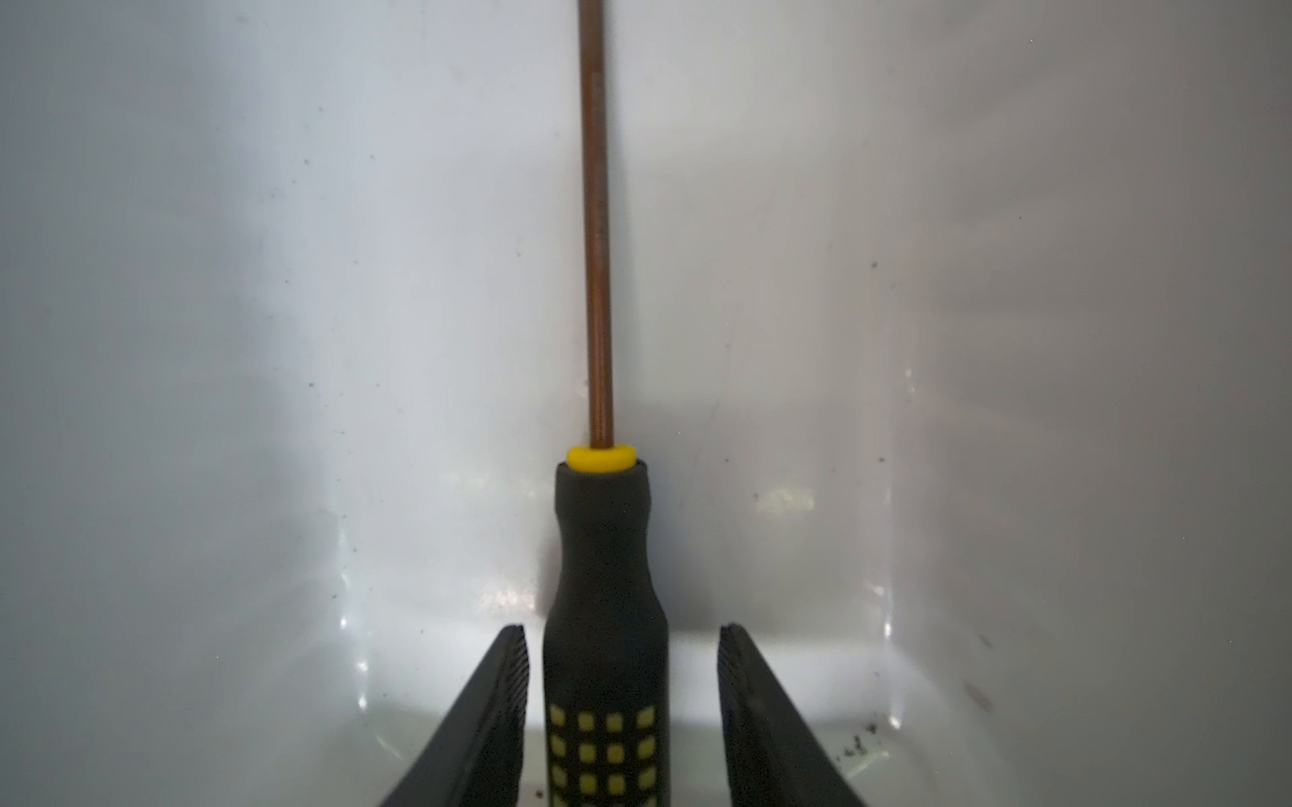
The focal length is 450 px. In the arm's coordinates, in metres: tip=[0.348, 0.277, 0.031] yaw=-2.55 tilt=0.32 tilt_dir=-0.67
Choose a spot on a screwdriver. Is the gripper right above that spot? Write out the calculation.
Screwdriver: pixel (607, 626)
Going straight down, the gripper lands at: (627, 651)
Offset right in the picture ≈ -0.002 m
Offset up in the picture ≈ 0.011 m
Picture right, in the arm's axes = (cos(yaw), sin(yaw)) = (cos(-2.55), sin(-2.55)) = (-0.830, -0.558)
Picture up, in the arm's axes = (-sin(yaw), cos(yaw)) = (0.558, -0.830)
Move = offset right × picture right + offset up × picture up = -0.002 × (-0.830, -0.558) + 0.011 × (0.558, -0.830) = (0.008, -0.008) m
New position = tip + move = (0.348, 0.277) + (0.008, -0.008) = (0.356, 0.269) m
Distance to move = √(0.008² + (-0.008)²) = 0.011 m
Lined up (within 0.02 m)? 0.011 < 0.02, so yes
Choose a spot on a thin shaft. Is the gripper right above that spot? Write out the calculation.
Thin shaft: pixel (603, 365)
Going straight down, the gripper lands at: (627, 651)
Offset right in the picture ≈ -0.006 m
Offset up in the picture ≈ 0.054 m
Picture right, in the arm's axes = (cos(yaw), sin(yaw)) = (cos(-2.55), sin(-2.55)) = (-0.830, -0.558)
Picture up, in the arm's axes = (-sin(yaw), cos(yaw)) = (0.558, -0.830)
Move = offset right × picture right + offset up × picture up = -0.006 × (-0.830, -0.558) + 0.054 × (0.558, -0.830) = (0.035, -0.041) m
New position = tip + move = (0.348, 0.277) + (0.035, -0.041) = (0.383, 0.236) m
Distance to move = √(0.035² + (-0.041)²) = 0.054 m
Lined up (within 0.02 m)? 0.054 ≥ 0.02, so no
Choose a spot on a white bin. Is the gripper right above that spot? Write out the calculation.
White bin: pixel (872, 516)
Going straight down, the gripper lands at: (627, 651)
Offset right in the picture ≈ 0.054 m
Offset up in the picture ≈ 0.023 m
Picture right, in the arm's axes = (cos(yaw), sin(yaw)) = (cos(-2.55), sin(-2.55)) = (-0.830, -0.558)
Picture up, in the arm's axes = (-sin(yaw), cos(yaw)) = (0.558, -0.830)
Move = offset right × picture right + offset up × picture up = 0.054 × (-0.830, -0.558) + 0.023 × (0.558, -0.830) = (-0.032, -0.049) m
New position = tip + move = (0.348, 0.277) + (-0.032, -0.049) = (0.316, 0.228) m
Distance to move = √((-0.032)² + (-0.049)²) = 0.059 m
Lined up (within 0.02 m)? 0.059 ≥ 0.02, so no
